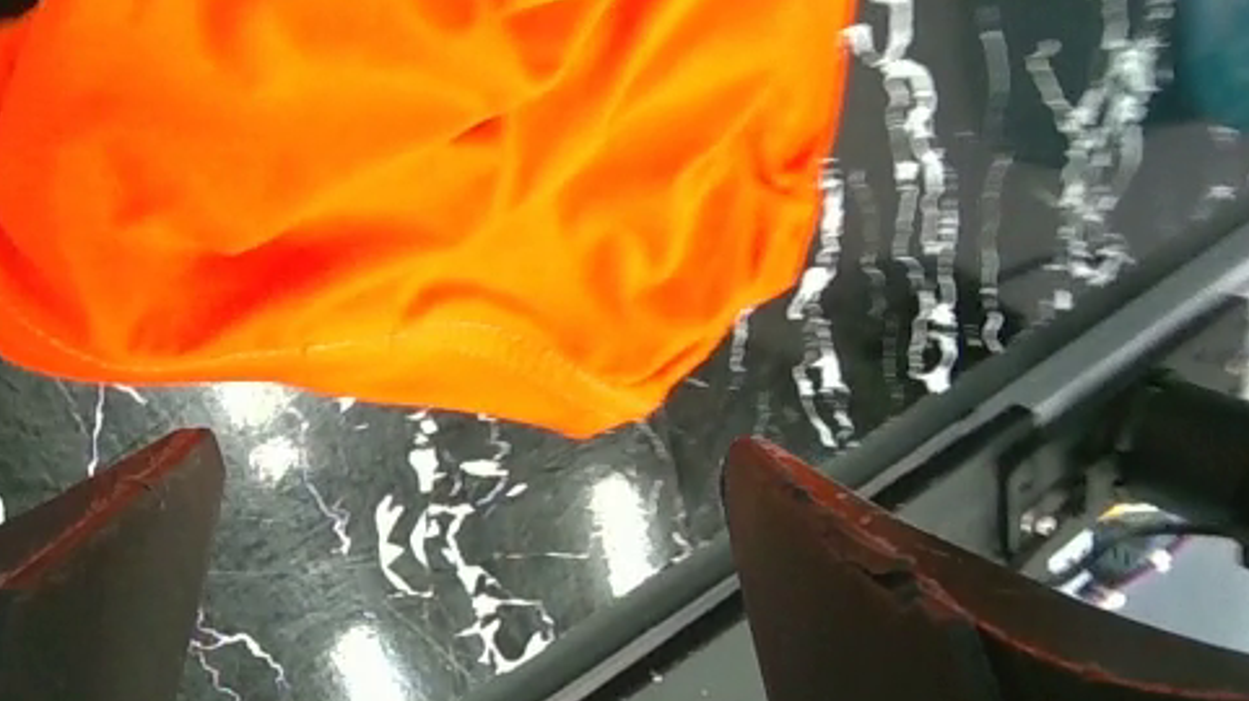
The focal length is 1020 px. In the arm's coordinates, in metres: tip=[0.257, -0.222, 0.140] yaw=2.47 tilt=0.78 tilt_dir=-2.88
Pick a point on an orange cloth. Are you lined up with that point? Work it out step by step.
Orange cloth: at (419, 92)
Spot straight below the gripper: (250, 310)
Gap right in the image ~ 0.038 m
Gap up in the image ~ 0.050 m
Image right, in the arm's axes = (cos(yaw), sin(yaw)) = (cos(2.47), sin(2.47)) = (-0.783, 0.622)
Image up, in the arm's axes = (-sin(yaw), cos(yaw)) = (-0.622, -0.783)
Move = gap right * image right + gap up * image up = 0.038 * (-0.783, 0.622) + 0.050 * (-0.622, -0.783) = (-0.061, -0.016) m
Target = tip + move = (0.257, -0.222) + (-0.061, -0.016) = (0.196, -0.238) m
Distance to move = sqrt((-0.061)**2 + (-0.016)**2) = 0.063 m
Lined up (within 0.02 m)? 0.063 >= 0.02, so no
